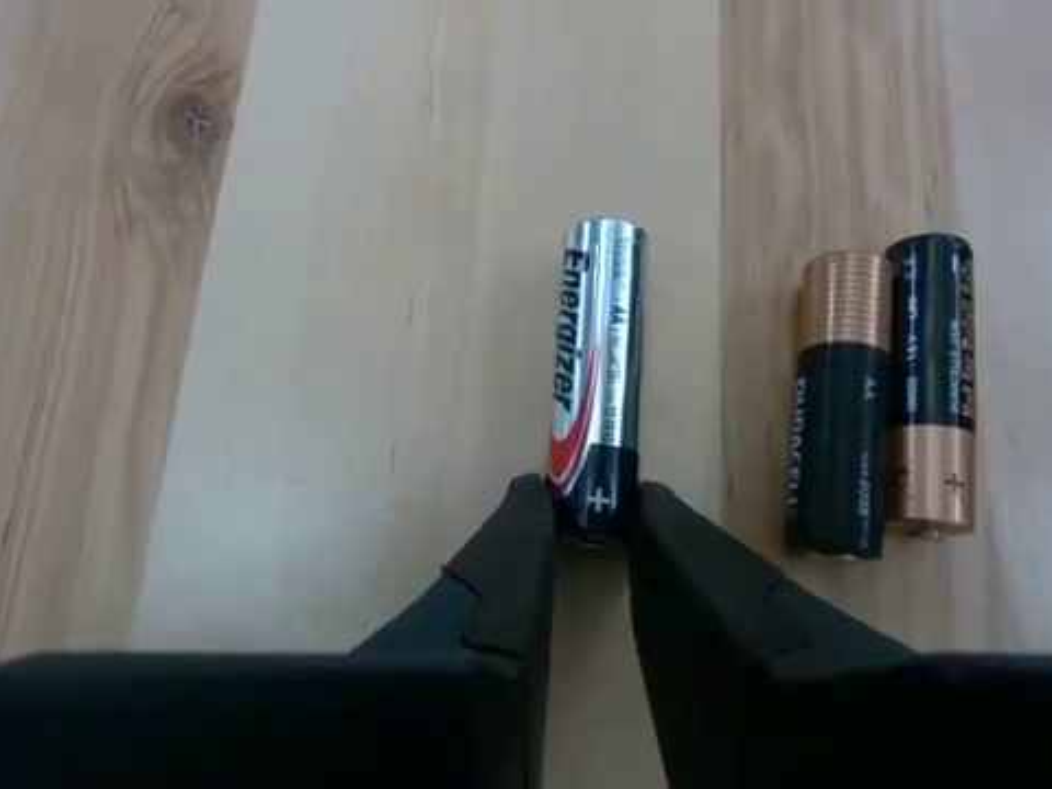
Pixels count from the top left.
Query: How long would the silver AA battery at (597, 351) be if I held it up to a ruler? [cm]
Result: I make the silver AA battery at (597, 351) about 4.9 centimetres.
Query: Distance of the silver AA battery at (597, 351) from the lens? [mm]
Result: About 104 millimetres from the camera.
